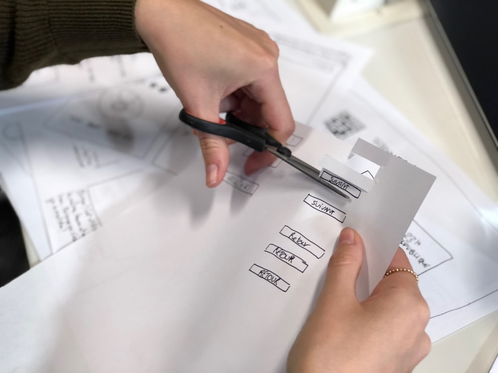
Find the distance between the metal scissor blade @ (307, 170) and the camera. 0.43 m
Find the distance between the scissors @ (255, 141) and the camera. 0.44 m
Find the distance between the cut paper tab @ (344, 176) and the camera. 0.40 m
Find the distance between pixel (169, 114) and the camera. 0.55 m
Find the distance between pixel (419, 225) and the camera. 0.46 m
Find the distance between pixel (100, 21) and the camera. 0.46 m
